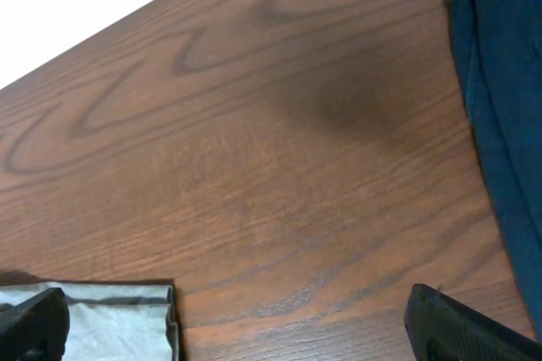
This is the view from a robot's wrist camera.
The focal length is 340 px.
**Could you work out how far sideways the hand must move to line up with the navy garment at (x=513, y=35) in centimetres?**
right by 19.1

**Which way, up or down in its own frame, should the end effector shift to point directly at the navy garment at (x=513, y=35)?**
up

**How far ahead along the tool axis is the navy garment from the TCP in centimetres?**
18.5

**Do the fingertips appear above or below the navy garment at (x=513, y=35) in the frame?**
below

